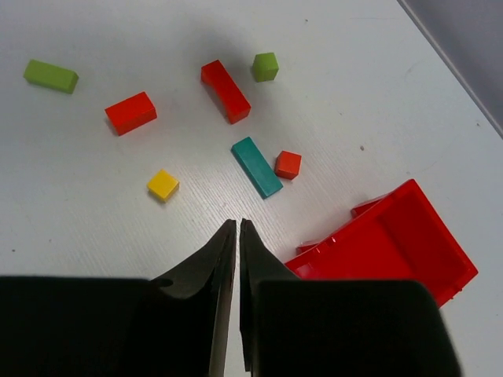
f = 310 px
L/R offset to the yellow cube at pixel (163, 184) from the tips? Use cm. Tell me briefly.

Close to 9.0 cm to the left.

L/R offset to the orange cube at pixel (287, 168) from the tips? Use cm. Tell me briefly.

Close to 4.7 cm to the right.

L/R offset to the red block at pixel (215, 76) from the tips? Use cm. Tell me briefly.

Close to 3.9 cm to the left.

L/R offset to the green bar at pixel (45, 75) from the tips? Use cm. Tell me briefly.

Close to 23.1 cm to the left.

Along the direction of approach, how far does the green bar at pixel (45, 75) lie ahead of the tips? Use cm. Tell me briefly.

Approx. 24.2 cm.

